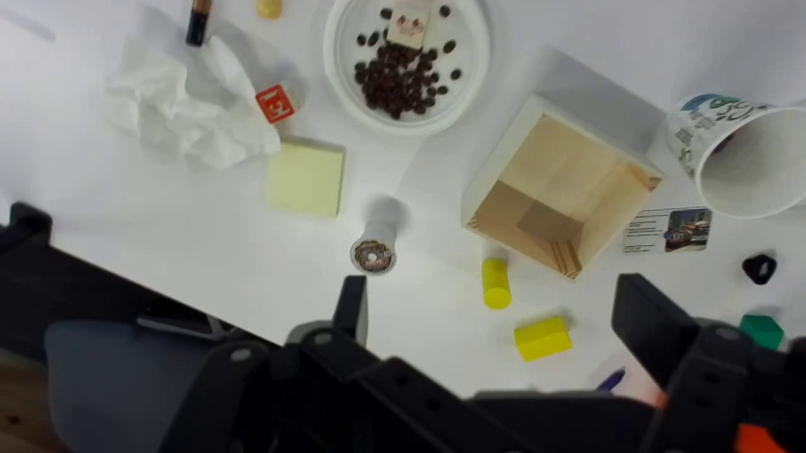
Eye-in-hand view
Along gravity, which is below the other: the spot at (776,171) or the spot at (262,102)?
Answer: The spot at (262,102)
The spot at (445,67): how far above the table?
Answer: ~0 millimetres
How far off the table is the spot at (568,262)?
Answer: ~49 millimetres
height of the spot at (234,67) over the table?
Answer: ~15 millimetres
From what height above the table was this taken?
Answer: ~464 millimetres
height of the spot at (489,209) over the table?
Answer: ~18 millimetres
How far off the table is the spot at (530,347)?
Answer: ~32 millimetres
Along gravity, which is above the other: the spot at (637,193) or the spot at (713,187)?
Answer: The spot at (713,187)
